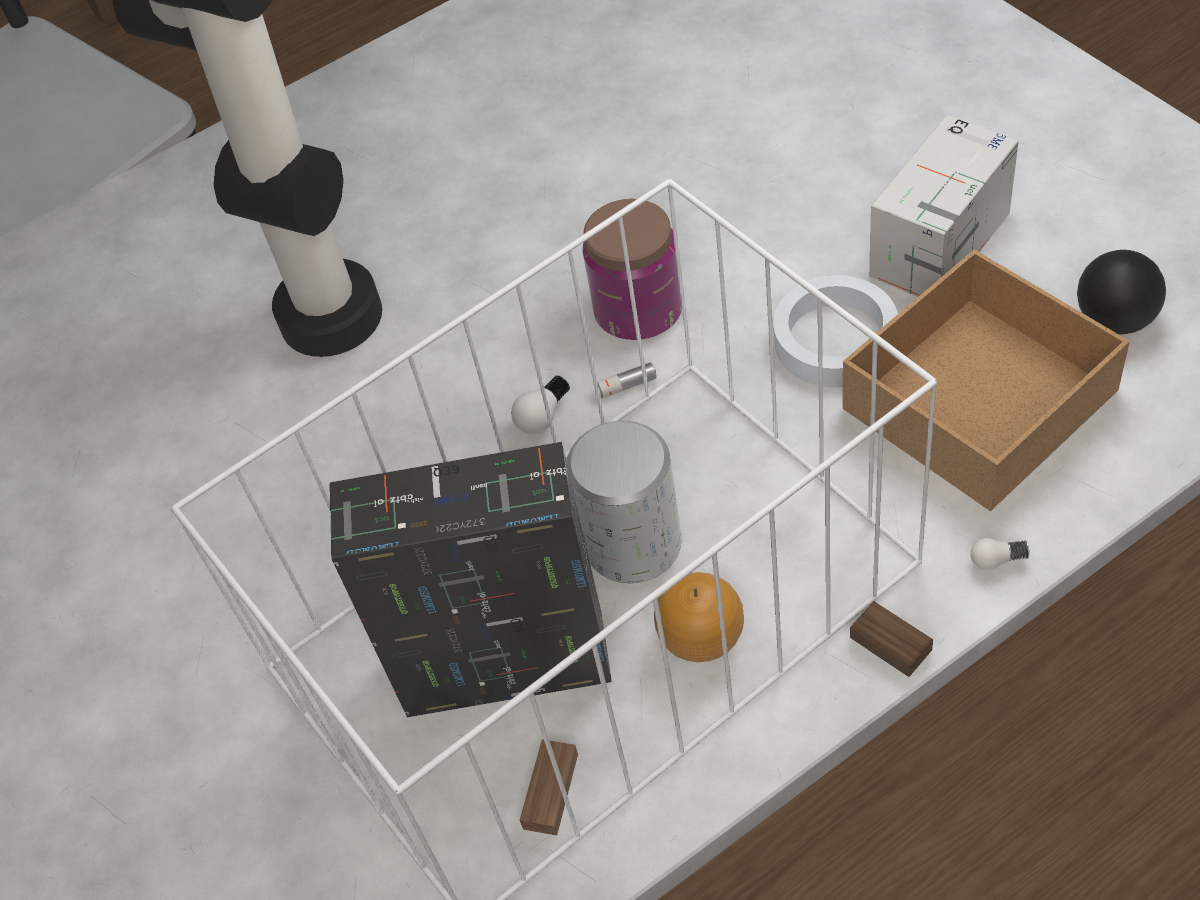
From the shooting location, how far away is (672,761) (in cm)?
105.6

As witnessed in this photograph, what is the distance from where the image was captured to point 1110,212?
51.84 inches

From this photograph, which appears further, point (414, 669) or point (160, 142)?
point (160, 142)

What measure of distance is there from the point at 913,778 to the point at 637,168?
0.899 metres

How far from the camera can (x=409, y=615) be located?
1.000 m

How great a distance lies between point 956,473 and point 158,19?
2.299 ft

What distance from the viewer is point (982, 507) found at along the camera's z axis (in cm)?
115.4

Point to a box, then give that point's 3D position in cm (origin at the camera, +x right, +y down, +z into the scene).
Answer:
(941, 205), at (27.2, -19.5, 122.9)

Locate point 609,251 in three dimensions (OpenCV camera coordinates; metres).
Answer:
(0.008, -0.157, 1.223)

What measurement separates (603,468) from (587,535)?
0.209 feet

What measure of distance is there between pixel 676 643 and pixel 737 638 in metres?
0.044

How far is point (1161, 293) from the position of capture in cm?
119.6

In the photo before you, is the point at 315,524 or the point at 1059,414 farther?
the point at 315,524

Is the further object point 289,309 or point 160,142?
point 160,142

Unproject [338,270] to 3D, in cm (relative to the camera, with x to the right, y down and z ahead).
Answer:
(-21.8, -15.0, 128.8)

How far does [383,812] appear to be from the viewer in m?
1.058

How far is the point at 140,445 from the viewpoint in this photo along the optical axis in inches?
50.85

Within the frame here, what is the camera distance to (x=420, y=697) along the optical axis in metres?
1.086
